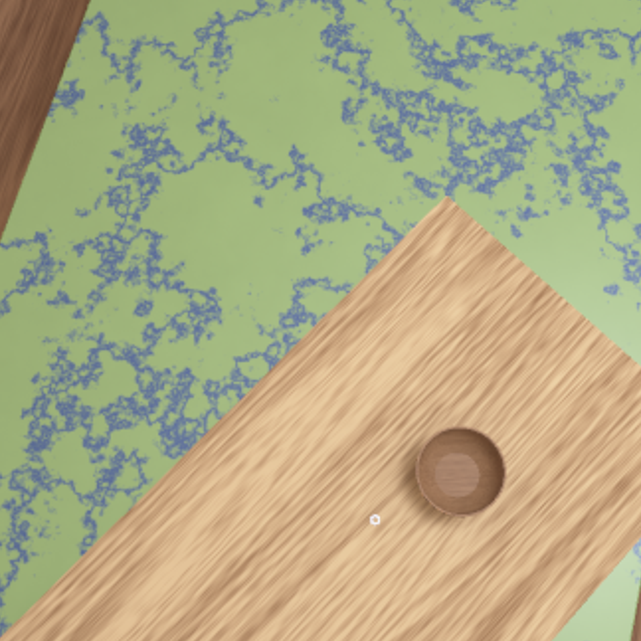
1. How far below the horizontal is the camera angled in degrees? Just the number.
74
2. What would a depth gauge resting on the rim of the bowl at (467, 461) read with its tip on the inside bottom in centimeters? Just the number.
3.2
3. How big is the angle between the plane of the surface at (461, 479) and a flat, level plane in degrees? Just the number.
0
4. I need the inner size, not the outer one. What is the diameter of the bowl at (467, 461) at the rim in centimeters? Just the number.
8.8
